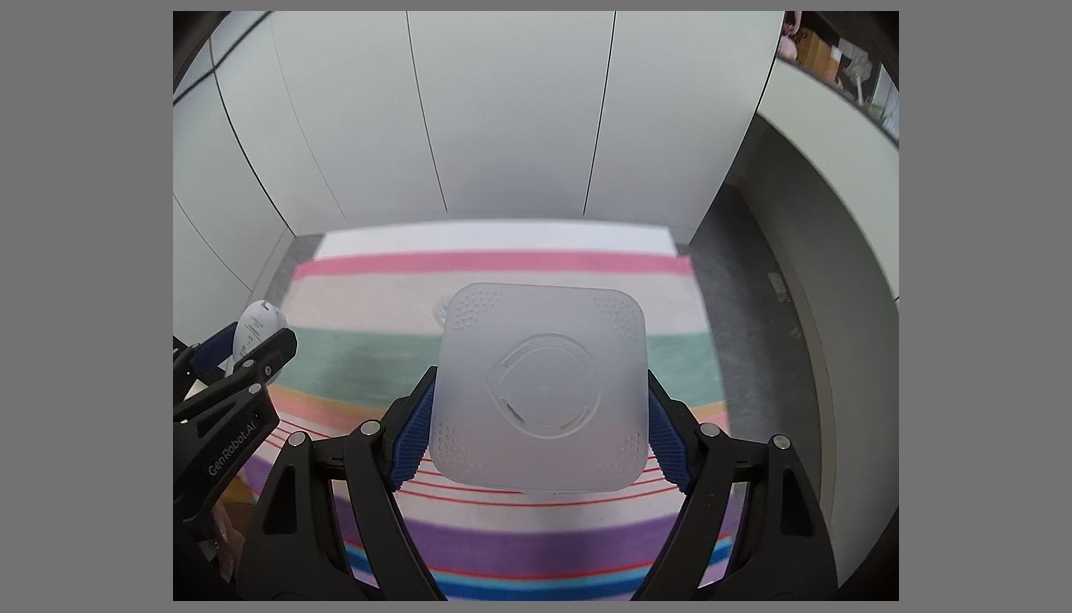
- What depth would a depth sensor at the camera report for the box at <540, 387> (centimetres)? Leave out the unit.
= 10.4
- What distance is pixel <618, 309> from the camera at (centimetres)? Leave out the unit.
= 11.9
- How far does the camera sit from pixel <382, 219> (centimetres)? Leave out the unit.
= 93.7
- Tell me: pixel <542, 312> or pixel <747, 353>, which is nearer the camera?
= pixel <542, 312>
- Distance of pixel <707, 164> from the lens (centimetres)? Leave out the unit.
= 66.1
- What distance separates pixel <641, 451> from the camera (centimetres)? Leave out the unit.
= 9.7
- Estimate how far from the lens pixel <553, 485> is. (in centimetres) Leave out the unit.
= 9.0
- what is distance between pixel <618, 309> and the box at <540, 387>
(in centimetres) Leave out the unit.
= 4.8
